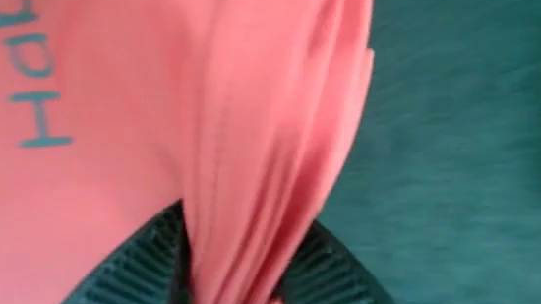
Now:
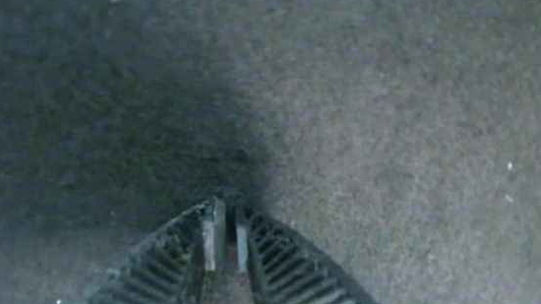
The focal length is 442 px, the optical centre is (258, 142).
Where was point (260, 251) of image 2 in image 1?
on the gripper
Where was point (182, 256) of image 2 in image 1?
on the gripper
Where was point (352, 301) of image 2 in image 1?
on the gripper
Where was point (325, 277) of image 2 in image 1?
on the gripper
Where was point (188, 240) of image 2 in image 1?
on the gripper
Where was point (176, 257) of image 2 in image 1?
on the gripper
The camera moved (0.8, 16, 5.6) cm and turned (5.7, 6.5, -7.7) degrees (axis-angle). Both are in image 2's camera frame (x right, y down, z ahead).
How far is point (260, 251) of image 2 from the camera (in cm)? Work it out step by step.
Match in image 1: it moves with the camera, so can't triangulate
Depth: about 10.7 cm
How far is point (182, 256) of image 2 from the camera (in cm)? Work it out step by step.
Match in image 1: it moves with the camera, so can't triangulate
Depth: about 10.3 cm
